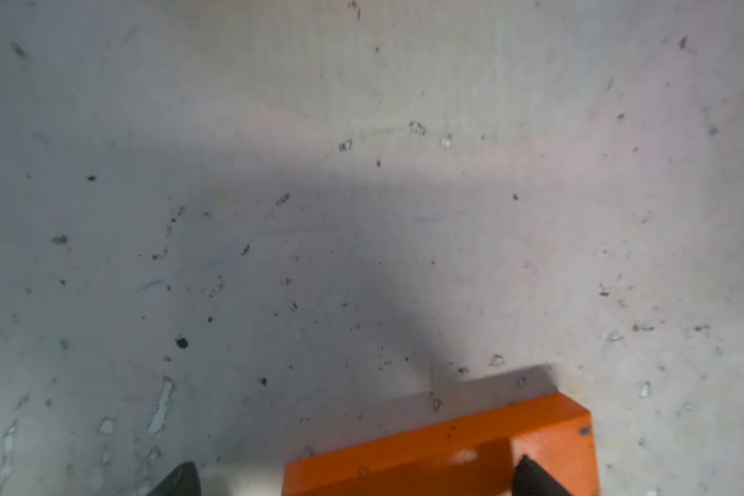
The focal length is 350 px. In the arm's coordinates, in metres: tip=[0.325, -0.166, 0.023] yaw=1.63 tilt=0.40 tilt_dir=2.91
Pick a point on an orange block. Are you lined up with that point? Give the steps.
Orange block: pixel (409, 495)
Spot straight below the gripper: (355, 467)
Error right in the image ≈ 0.015 m
Error up in the image ≈ -0.007 m
Image right, in the arm's axes = (cos(yaw), sin(yaw)) = (cos(1.63), sin(1.63)) = (-0.059, 0.998)
Image up, in the arm's axes = (-sin(yaw), cos(yaw)) = (-0.998, -0.059)
Move = error right × image right + error up × image up = 0.015 × (-0.059, 0.998) + (-0.007) × (-0.998, -0.059) = (0.006, 0.015) m
Goal = tip + move = (0.325, -0.166) + (0.006, 0.015) = (0.331, -0.151) m
Distance to move = √(0.006² + 0.015²) = 0.016 m
Lined up (within 0.02 m)? 0.016 < 0.02, so yes
